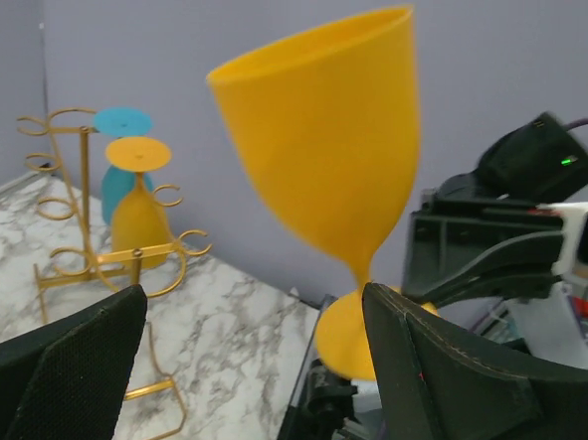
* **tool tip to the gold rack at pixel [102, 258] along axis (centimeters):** 13
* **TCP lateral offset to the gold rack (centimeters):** left 15
